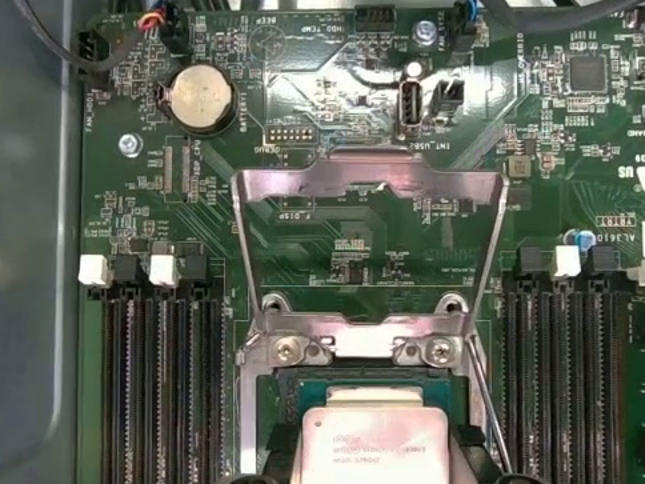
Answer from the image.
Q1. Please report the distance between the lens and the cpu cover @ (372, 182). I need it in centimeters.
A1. 16.6 centimeters.

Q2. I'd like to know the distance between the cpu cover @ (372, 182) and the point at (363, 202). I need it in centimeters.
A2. 0.7 centimeters.

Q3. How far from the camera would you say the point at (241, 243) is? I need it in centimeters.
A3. 16.7 centimeters.

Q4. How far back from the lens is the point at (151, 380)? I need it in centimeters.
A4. 16.6 centimeters.

